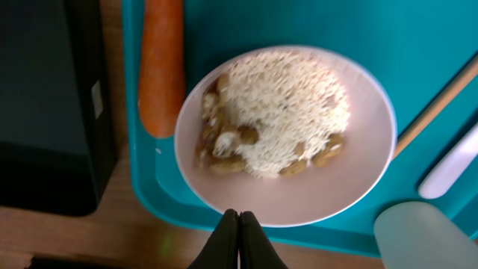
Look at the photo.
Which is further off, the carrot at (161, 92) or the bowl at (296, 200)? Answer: The bowl.
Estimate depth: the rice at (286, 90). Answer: ~5.6 inches.
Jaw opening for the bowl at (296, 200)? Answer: ~4.7 inches.
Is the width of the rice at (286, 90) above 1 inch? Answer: Yes.
